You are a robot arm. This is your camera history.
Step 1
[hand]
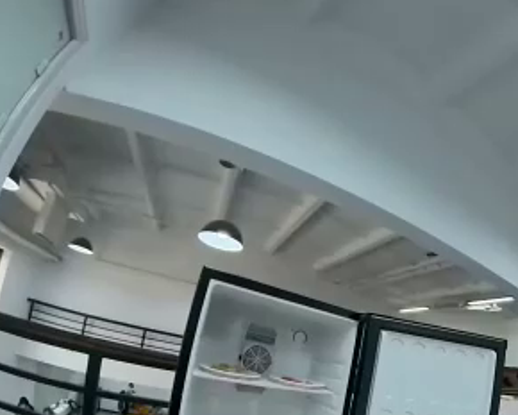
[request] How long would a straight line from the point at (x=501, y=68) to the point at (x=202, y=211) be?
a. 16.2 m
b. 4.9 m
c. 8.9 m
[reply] b.
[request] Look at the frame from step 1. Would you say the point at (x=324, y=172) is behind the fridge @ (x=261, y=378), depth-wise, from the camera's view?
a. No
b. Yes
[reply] b.
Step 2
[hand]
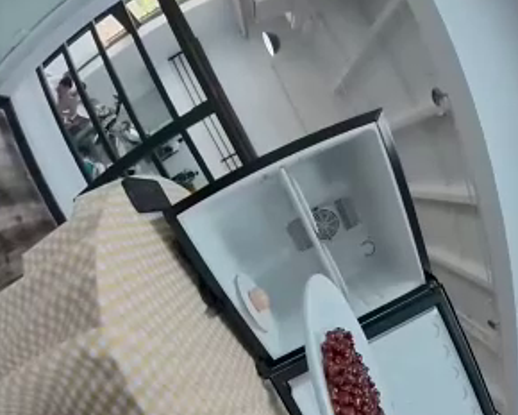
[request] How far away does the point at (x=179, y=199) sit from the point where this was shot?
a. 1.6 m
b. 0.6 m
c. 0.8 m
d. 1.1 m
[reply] c.
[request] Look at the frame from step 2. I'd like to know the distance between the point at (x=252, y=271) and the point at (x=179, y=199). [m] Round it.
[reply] 0.3 m
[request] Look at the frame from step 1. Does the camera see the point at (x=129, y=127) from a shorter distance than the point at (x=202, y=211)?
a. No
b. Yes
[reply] b.
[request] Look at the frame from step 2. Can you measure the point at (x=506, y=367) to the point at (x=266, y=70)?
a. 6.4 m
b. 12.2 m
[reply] a.
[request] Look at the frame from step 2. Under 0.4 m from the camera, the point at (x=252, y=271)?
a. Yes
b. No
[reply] b.
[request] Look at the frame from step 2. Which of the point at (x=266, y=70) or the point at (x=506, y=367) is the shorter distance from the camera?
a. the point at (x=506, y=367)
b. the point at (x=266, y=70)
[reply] a.
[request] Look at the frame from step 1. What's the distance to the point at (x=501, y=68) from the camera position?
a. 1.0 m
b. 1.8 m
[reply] b.
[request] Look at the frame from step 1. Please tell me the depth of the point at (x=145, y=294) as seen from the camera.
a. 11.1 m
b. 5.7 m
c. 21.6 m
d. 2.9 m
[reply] b.
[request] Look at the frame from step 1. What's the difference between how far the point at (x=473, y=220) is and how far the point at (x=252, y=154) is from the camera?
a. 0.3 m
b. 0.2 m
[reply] a.
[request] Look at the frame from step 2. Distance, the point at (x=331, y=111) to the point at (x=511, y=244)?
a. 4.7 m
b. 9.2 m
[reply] a.
